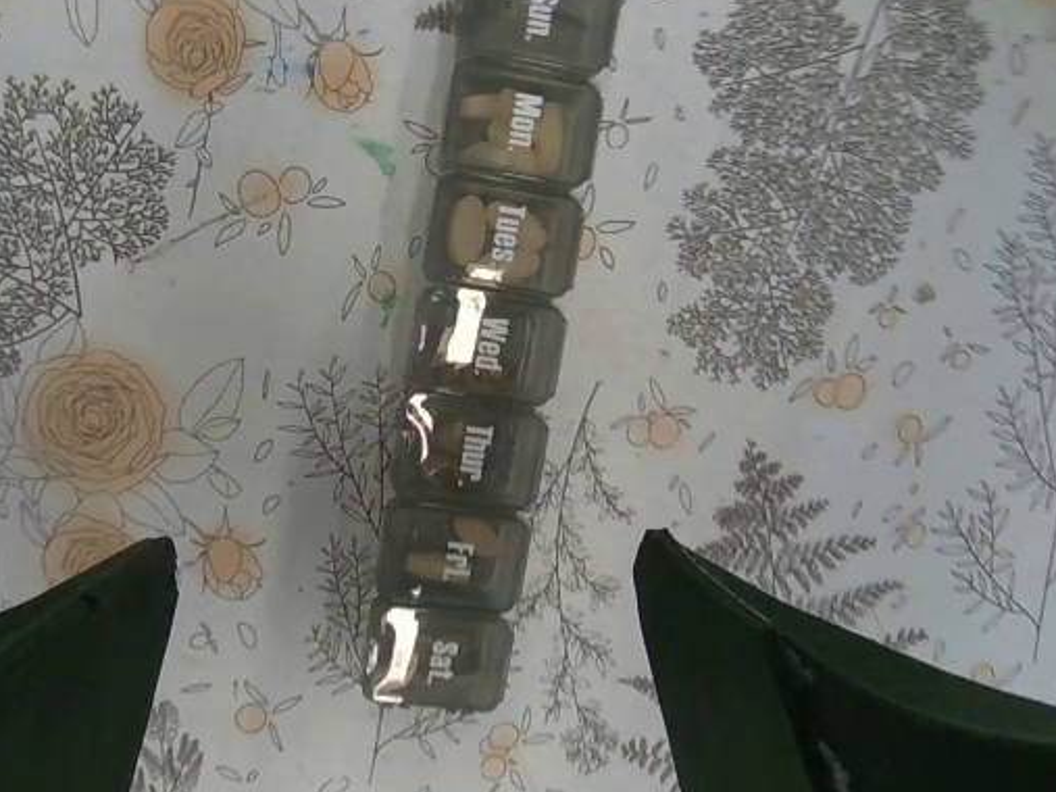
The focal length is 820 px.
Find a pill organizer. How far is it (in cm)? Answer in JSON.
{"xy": [540, 13], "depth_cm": 20.4}
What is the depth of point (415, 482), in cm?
21.5
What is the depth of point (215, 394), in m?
0.23
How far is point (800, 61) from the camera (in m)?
0.23
